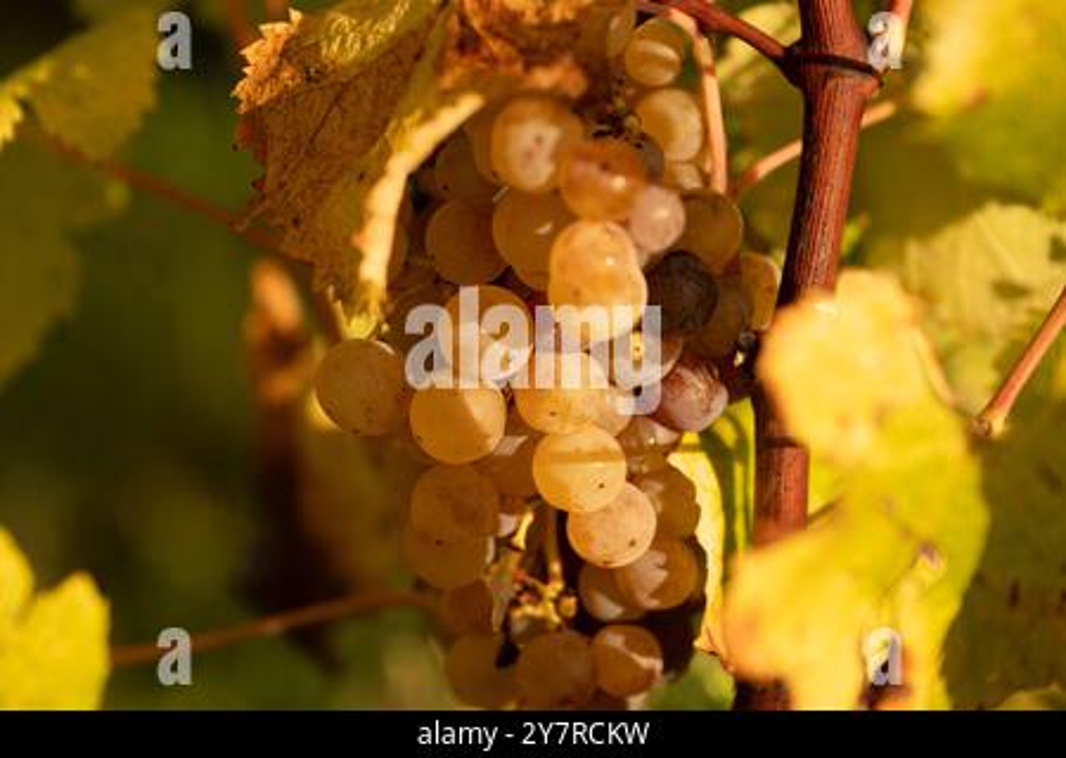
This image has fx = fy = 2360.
Give me the range from the camera to the grape leaf at (877,505).
A) 0.34 m
B) 0.75 m
C) 0.16 m
=> A
Give me the range from the camera to the dark shaded grape at (683,294).
A) 0.50 m
B) 0.35 m
=> B
Give me the range from the camera to the translucent grape at (595,280).
A) 0.67 m
B) 0.33 m
=> B
Give me the range from the camera to the spot at (865,39).
A) 0.36 m
B) 0.57 m
=> A
Give me the range from the camera to the grape stem at (283,624).
A) 0.86 m
B) 0.46 m
=> B
Give me the range from the camera to the spot at (242,399).
A) 1.72 m
B) 1.20 m
C) 0.83 m
D) 0.58 m
=> D
In terms of depth, which comes first from the camera: the spot at (299,498) or the grape bunch?
A) the grape bunch
B) the spot at (299,498)
=> A
depth of the spot at (55,408)
A) 0.16 m
B) 0.38 m
C) 0.57 m
D) 0.25 m
=> C
